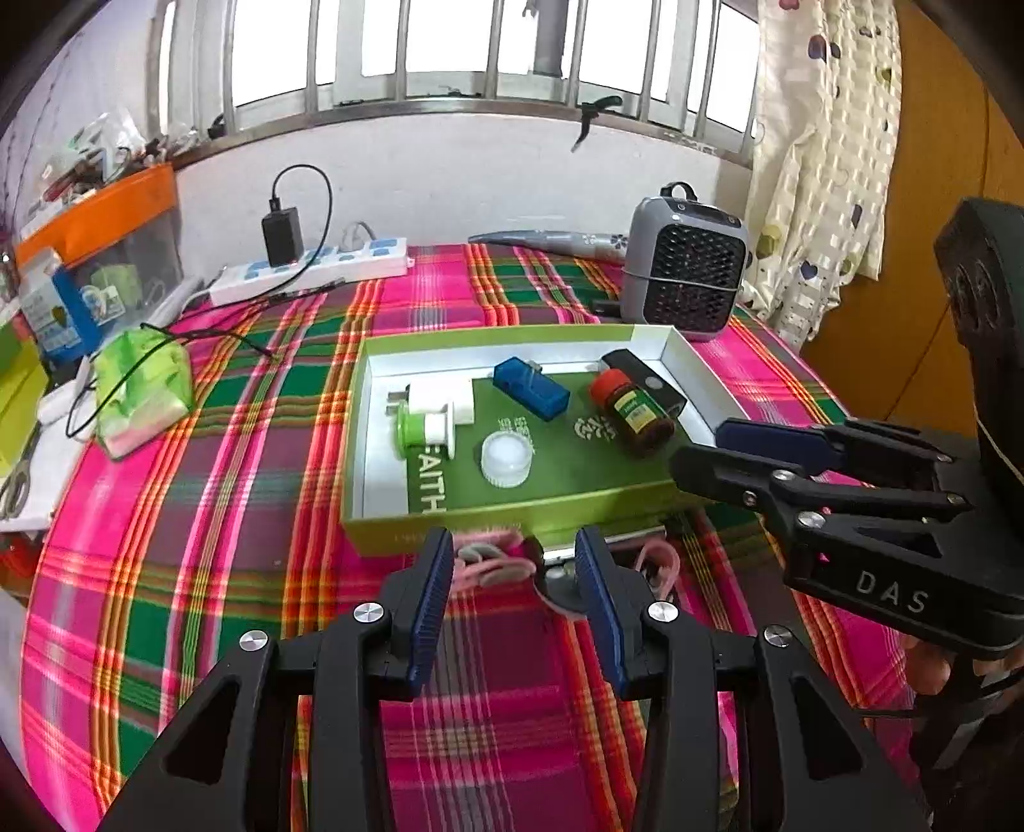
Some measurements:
Need depth of the white round cap located at [506, 457] from the camera.
A. 1735 millimeters
B. 419 millimeters
C. 206 millimeters
D. 852 millimeters
Answer:
C
is the white round cap located at [506, 457] over 39 millimeters wide
A. Yes
B. No
Answer:
B
depth from camera for the blue USB stick located at [517, 379]
A. 165 millimeters
B. 400 millimeters
C. 106 millimeters
D. 257 millimeters
Answer:
D
Calculate the distance from the white round cap located at [506, 457] to the blue USB stick located at [517, 379].
A. 71 millimeters
B. 44 millimeters
C. 115 millimeters
Answer:
A
